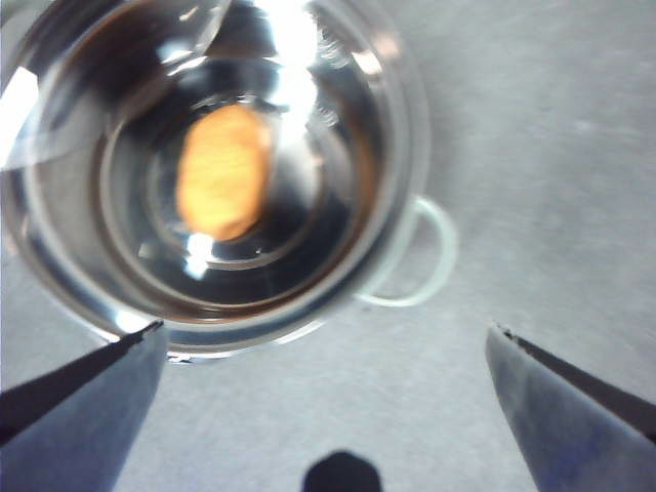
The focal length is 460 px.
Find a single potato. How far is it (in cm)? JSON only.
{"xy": [227, 169], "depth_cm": 28.6}
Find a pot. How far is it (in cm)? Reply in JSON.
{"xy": [405, 123], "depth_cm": 27.7}
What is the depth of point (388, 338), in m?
0.393
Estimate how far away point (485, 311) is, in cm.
40.0
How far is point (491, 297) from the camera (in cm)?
40.2
